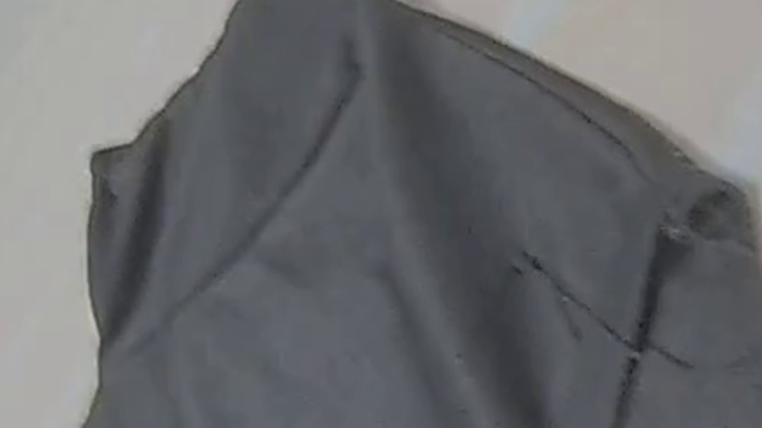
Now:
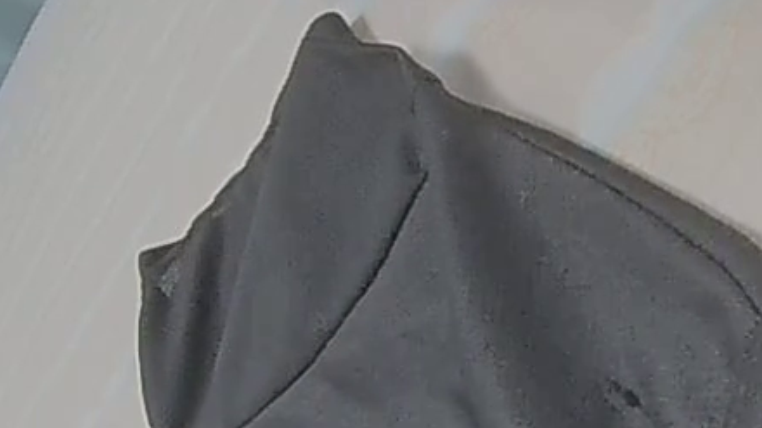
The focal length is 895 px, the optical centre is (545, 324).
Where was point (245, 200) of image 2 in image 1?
[193, 100]
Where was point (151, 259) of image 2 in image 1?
[102, 158]
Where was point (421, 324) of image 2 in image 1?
[351, 206]
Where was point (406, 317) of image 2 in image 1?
[337, 201]
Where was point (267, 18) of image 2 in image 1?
out of view
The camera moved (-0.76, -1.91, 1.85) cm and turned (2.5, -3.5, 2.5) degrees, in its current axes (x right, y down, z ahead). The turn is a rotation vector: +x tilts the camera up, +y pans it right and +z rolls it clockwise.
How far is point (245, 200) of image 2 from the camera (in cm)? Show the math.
Match in image 1: (193, 100)
Lens distortion: too large to triangulate
Estimated depth ≈ 30.3 cm
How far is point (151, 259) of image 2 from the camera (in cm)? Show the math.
Match in image 1: (102, 158)
Lens distortion: too large to triangulate
Estimated depth ≈ 32.0 cm
